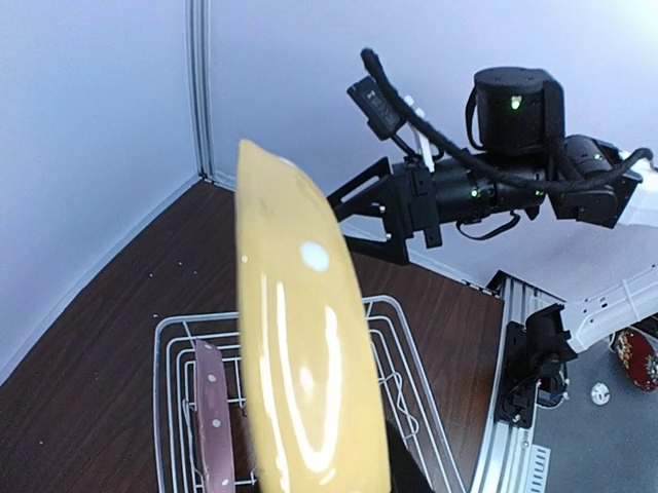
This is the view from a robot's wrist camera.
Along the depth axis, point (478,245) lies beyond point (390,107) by 39.3 centimeters.
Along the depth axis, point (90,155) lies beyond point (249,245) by 39.9 centimeters.
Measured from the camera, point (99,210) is 52.0 centimeters away.
